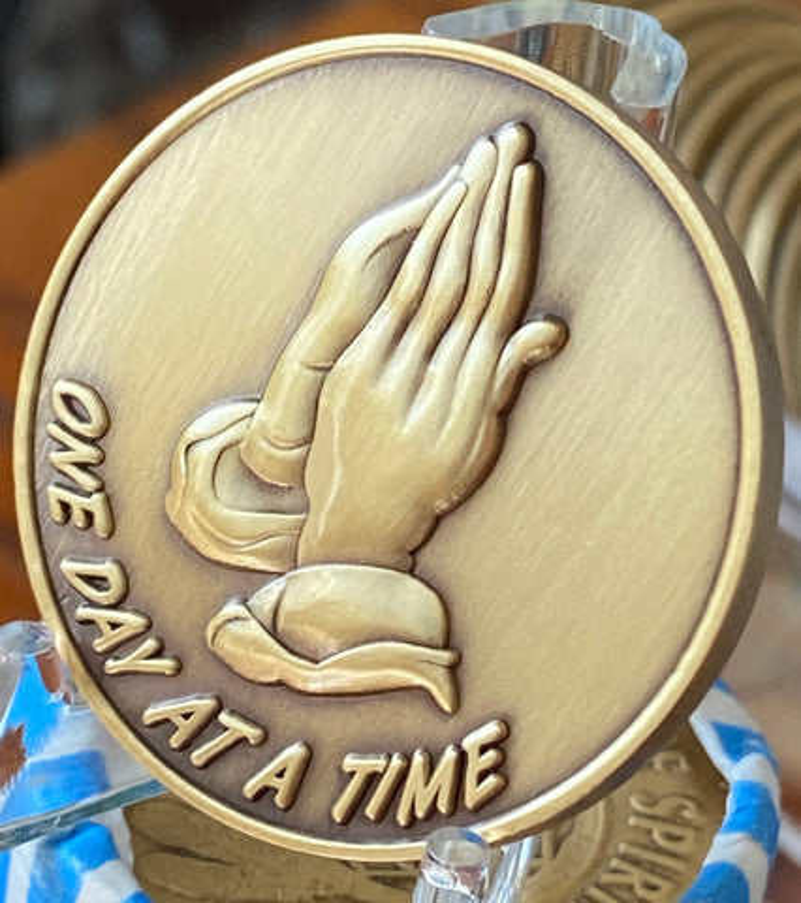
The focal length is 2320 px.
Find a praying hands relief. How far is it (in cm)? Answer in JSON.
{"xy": [375, 435], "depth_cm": 9.7}
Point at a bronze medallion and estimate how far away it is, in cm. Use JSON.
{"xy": [395, 444], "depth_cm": 9.7}
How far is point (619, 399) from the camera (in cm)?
9.2
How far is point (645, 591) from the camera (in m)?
0.091
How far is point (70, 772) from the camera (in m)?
0.109
